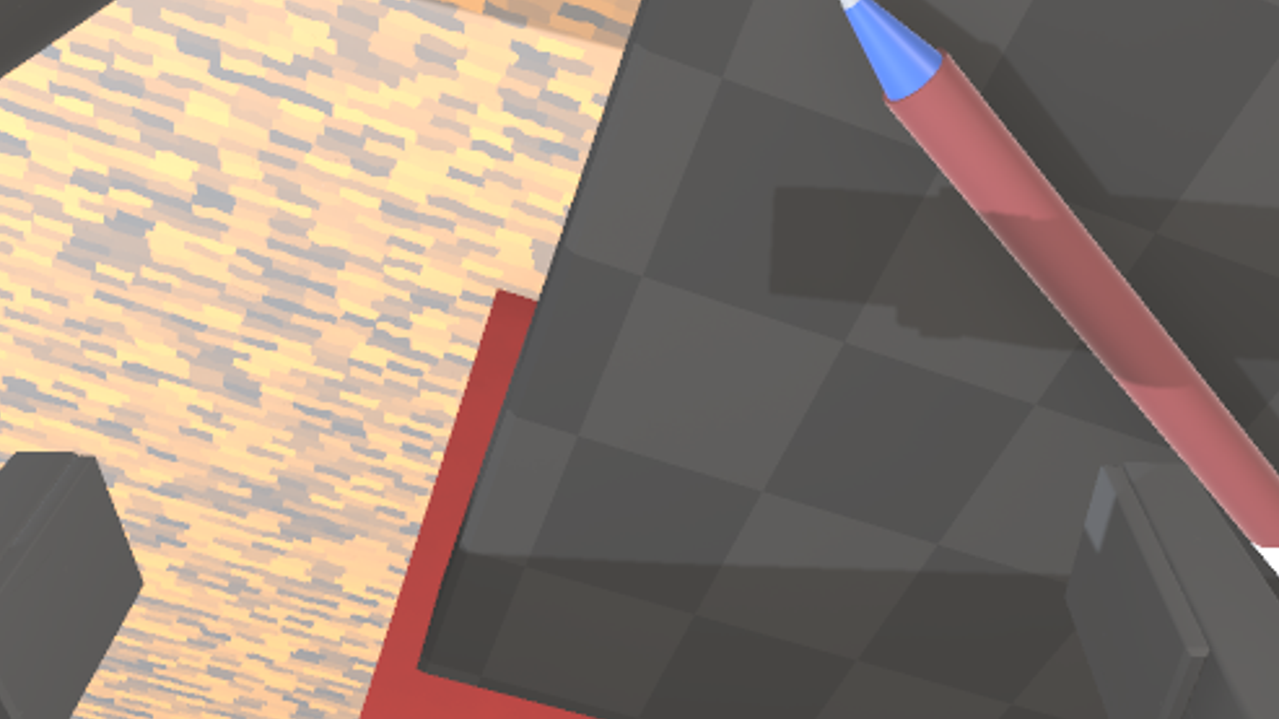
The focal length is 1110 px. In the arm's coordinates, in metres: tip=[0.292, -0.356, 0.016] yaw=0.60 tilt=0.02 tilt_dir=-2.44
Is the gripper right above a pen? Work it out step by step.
Pen: pixel (1085, 289)
Where the gripper would land: (639, 199)
Error right in the picture ≈ 0.069 m
Error up in the picture ≈ -0.009 m
Picture right, in the arm's axes = (cos(yaw), sin(yaw)) = (cos(0.60), sin(0.60)) = (0.825, 0.565)
Picture up, in the arm's axes = (-sin(yaw), cos(yaw)) = (-0.565, 0.825)
Move = error right · picture right + error up · picture up = 0.069 · (0.825, 0.565) + (-0.009) · (-0.565, 0.825) = (0.062, 0.032) m
New position = tip + move = (0.292, -0.356) + (0.062, 0.032) = (0.354, -0.324) m
Length of the move = √(0.062² + 0.032²) = 0.070 m
Lined up (within 0.02 m)? 0.070 ≥ 0.02, so no
